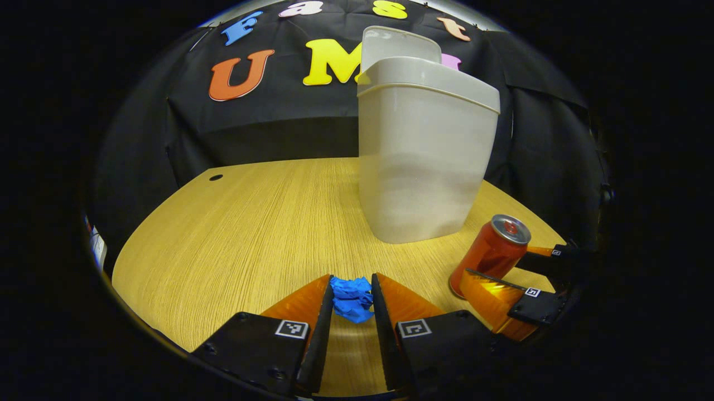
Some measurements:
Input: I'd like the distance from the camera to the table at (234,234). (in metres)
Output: 0.289 m
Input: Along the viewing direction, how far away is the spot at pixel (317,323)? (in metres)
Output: 0.071 m
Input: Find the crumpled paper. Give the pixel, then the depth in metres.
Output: (351,299), 0.115 m
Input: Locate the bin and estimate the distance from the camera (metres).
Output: (418,167), 0.200 m
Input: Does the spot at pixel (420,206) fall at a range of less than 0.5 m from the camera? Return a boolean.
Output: true
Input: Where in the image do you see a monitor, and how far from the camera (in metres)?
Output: not in view
